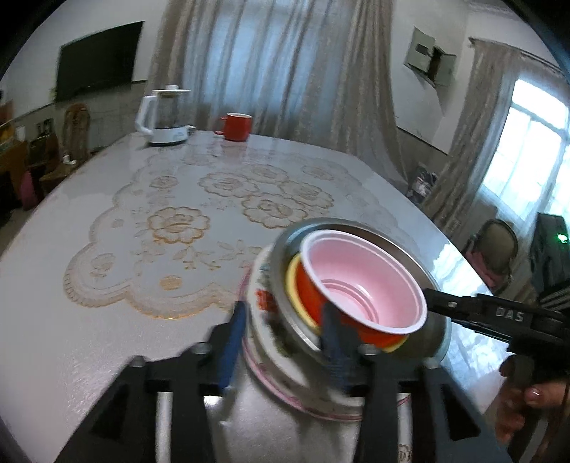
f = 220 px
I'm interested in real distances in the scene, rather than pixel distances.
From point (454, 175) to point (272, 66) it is seven feet.
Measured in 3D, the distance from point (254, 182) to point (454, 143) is eight feet.
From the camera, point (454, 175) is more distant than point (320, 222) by five feet.
